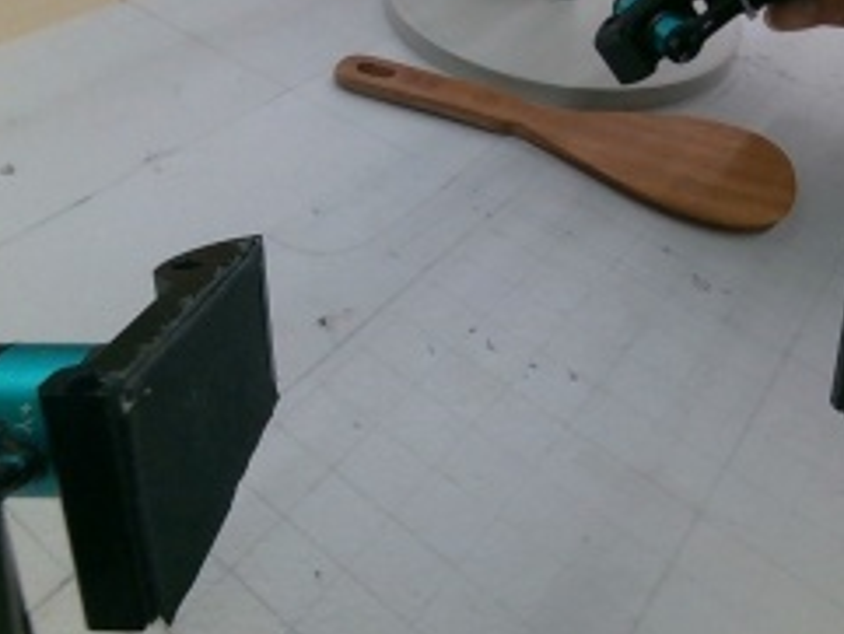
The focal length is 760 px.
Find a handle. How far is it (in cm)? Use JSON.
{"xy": [372, 78], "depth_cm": 36.5}
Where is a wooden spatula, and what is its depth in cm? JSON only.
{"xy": [698, 166], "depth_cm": 34.1}
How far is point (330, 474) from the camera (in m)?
0.223
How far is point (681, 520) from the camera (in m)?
0.224
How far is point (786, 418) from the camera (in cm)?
25.4
